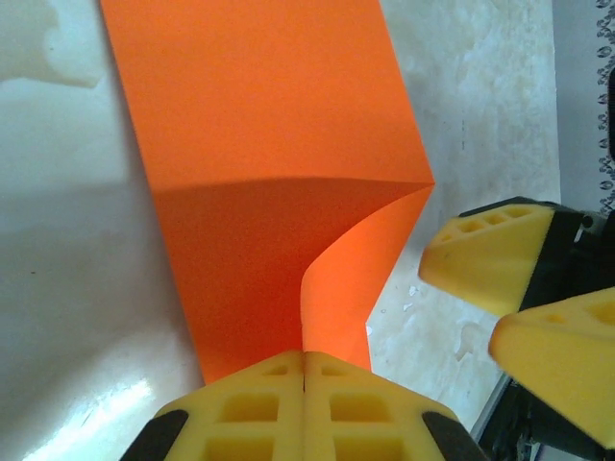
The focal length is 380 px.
Question: how much further forward from the fingertips to the orange sheet at column 289, row 177
Say it as you would aloud.
Answer: six centimetres

Question: What up/down adjustment of the end effector, in its own frame, centers it on the orange sheet at column 289, row 177? Say it as you would aloud.
Answer: up three centimetres

